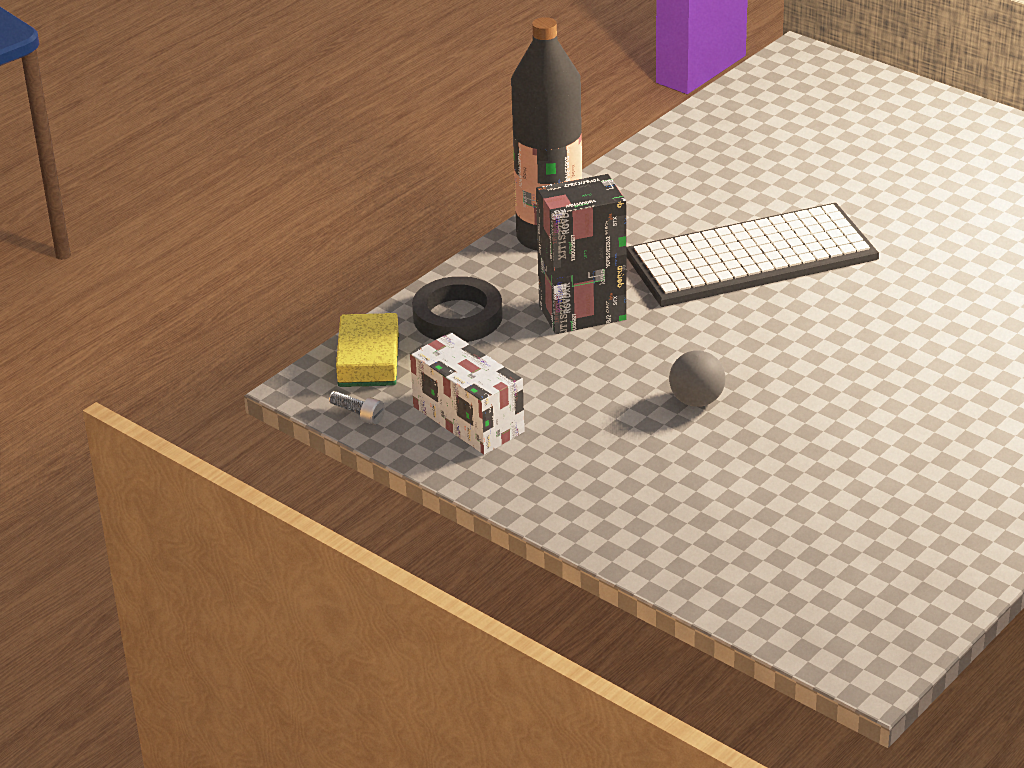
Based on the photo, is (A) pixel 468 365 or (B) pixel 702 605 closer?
(B) pixel 702 605

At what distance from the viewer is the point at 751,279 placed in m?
3.008

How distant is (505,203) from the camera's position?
451.3cm

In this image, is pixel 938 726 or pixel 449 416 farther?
pixel 938 726

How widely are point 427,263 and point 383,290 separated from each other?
0.115m

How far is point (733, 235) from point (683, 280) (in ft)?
0.419

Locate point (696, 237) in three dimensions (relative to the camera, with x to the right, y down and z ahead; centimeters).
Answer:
(24.0, -19.0, 308.3)

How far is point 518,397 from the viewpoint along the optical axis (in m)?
2.752

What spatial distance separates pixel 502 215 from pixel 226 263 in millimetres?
528

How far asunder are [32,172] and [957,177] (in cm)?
211.8

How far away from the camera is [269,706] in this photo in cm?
271.4

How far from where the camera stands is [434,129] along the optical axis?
15.566ft

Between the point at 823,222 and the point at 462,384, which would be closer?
the point at 462,384

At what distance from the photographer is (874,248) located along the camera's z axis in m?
3.056

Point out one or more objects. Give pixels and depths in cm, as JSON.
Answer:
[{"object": "bolt", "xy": [365, 409], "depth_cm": 279.2}]

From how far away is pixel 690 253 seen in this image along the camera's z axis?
305.4 centimetres

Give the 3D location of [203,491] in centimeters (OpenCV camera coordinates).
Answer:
(-33.5, 11.7, 257.9)

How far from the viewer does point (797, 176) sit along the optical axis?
3.229m
